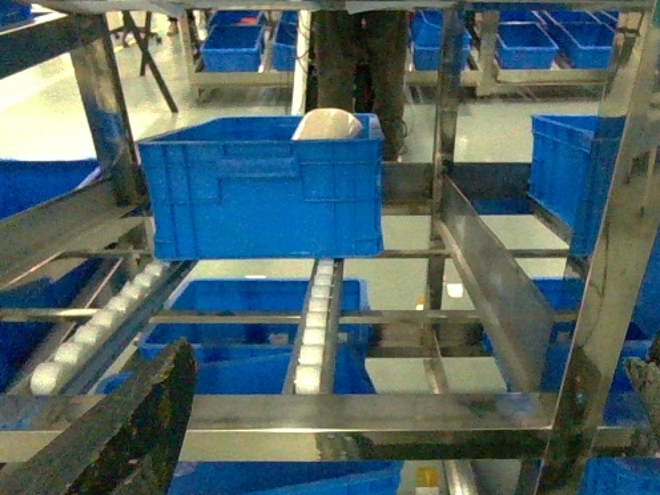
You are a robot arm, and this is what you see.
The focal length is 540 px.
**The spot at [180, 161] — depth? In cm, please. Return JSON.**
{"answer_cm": 70.3}

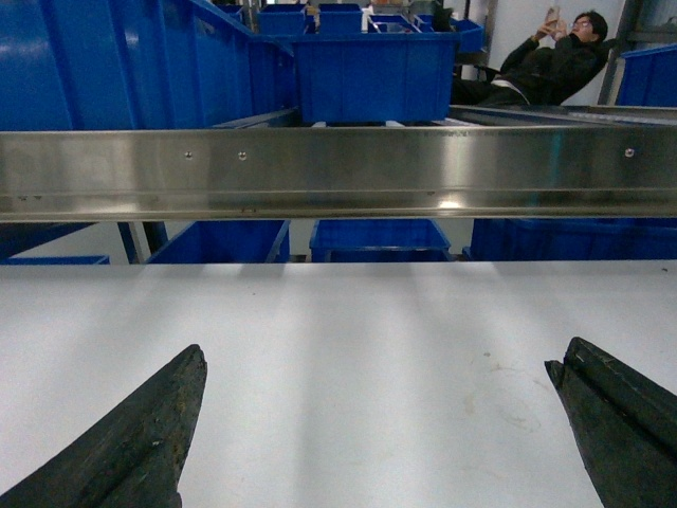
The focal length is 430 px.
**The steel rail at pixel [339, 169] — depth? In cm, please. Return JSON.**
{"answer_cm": 46.0}

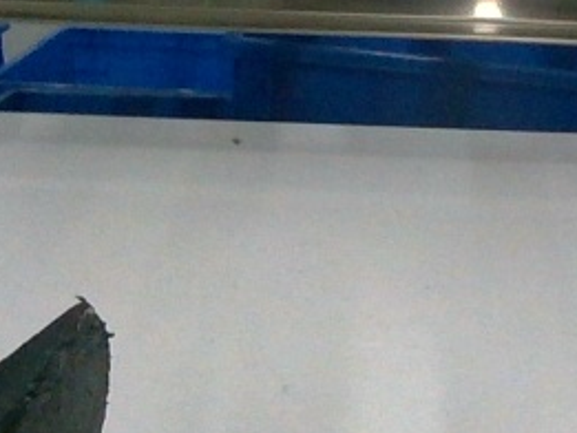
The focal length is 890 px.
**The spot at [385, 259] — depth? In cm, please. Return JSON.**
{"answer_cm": 44.8}

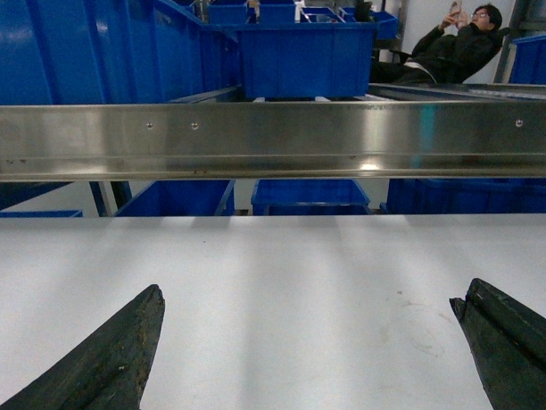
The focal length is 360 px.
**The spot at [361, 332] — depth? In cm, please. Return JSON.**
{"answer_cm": 35.8}

